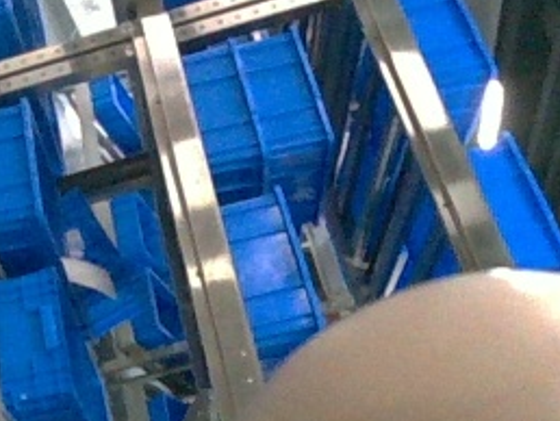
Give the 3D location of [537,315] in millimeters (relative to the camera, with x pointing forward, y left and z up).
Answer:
(82, -23, -10)

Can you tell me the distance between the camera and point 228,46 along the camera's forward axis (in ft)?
7.038

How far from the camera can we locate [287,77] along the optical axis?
2.087m

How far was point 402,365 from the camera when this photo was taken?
0.263ft

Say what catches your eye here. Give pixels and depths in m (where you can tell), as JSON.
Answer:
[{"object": "tray", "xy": [524, 211], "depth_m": 1.885}, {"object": "silvery steel rack", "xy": [176, 137]}]

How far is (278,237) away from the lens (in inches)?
72.92

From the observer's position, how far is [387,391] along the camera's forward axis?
3.08 inches

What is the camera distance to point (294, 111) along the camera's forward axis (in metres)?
2.035

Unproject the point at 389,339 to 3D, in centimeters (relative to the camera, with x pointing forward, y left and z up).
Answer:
(8.3, -1.0, -1.2)

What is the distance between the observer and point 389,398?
0.255 feet

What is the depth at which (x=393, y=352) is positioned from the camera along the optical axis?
3.21 inches
